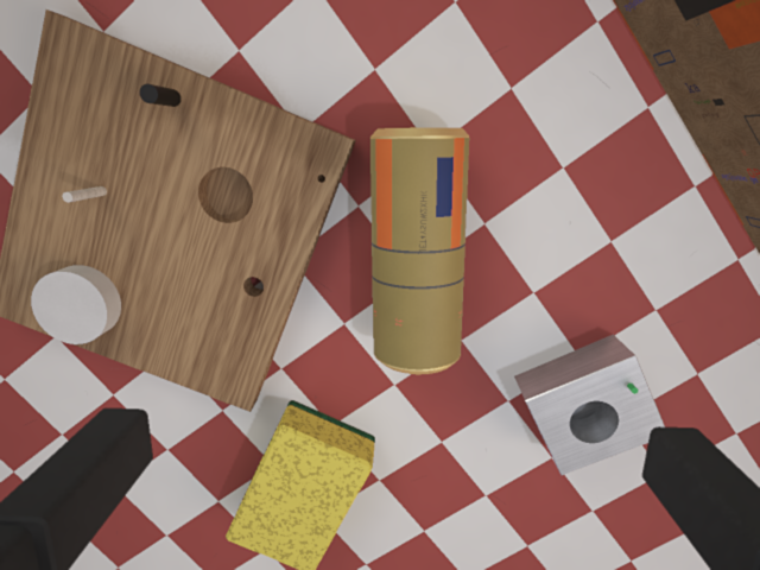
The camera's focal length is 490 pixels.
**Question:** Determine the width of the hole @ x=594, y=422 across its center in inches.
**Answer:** 1.2 inches

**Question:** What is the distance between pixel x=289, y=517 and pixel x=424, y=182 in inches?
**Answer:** 9.5 inches

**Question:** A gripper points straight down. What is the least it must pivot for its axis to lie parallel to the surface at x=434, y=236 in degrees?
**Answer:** 73°

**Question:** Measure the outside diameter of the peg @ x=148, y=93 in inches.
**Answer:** 0.4 inches

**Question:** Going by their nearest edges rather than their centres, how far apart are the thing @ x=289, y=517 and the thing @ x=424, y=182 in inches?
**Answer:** 2.7 inches

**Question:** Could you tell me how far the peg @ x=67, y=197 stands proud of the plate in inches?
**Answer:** 1.2 inches

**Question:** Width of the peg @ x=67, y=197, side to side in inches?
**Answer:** 0.2 inches

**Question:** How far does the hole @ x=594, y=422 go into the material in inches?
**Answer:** 1.1 inches

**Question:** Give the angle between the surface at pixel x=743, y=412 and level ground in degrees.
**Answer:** 0°

